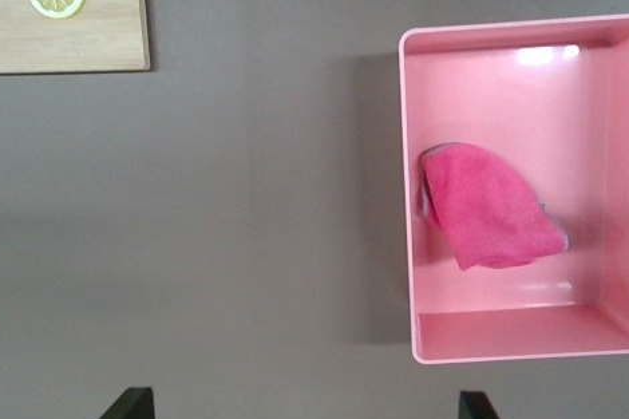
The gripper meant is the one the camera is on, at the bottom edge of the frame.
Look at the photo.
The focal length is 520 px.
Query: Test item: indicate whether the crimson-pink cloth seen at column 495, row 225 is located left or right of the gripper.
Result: The answer is right.
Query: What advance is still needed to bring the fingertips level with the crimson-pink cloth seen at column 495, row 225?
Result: Looks like 360 millimeters.
